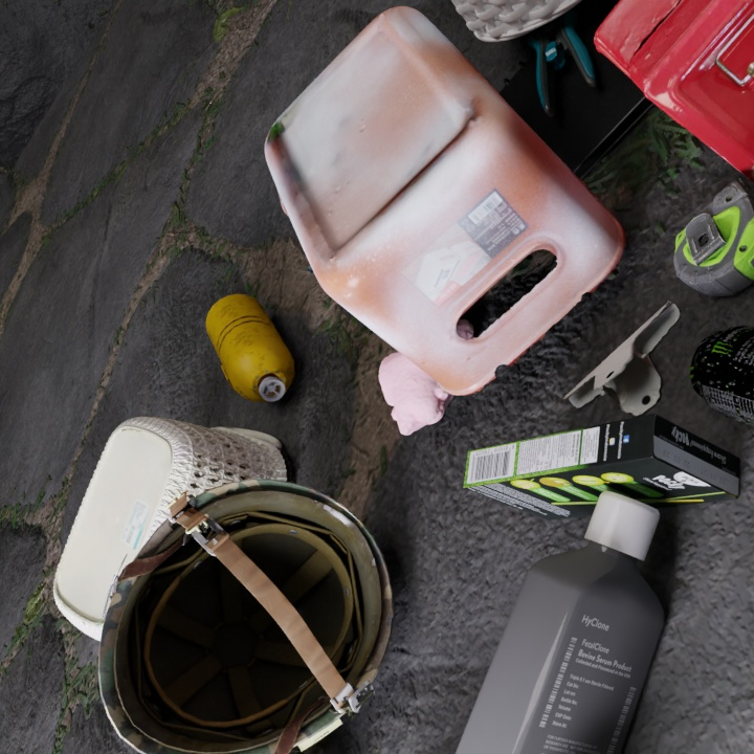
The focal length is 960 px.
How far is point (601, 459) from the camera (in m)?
0.57
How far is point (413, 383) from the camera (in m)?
0.76
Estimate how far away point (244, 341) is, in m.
0.99
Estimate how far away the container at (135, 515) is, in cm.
94.0
